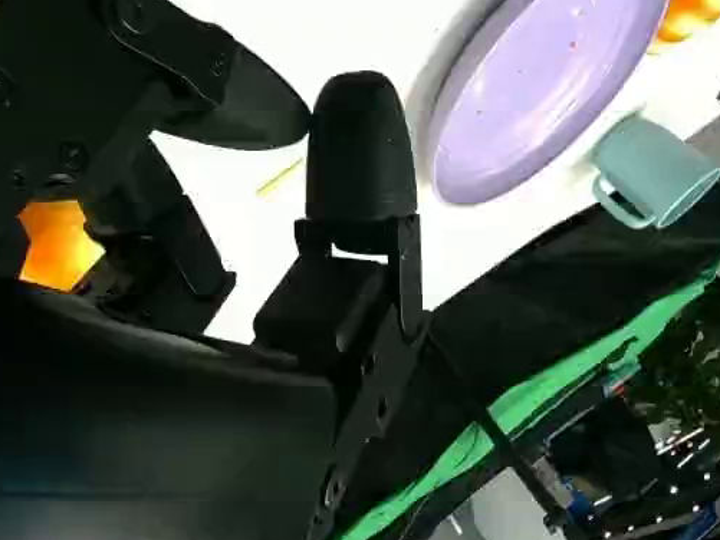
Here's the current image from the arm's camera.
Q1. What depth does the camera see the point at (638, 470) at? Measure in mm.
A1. roughly 2813mm

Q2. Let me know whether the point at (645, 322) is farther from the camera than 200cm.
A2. no

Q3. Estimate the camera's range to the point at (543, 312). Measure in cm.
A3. roughly 103.1cm

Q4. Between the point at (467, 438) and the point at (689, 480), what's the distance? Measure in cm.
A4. roughly 492.1cm

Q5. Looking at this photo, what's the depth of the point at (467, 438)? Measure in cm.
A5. roughly 93.2cm

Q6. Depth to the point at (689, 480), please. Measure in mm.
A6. roughly 4824mm

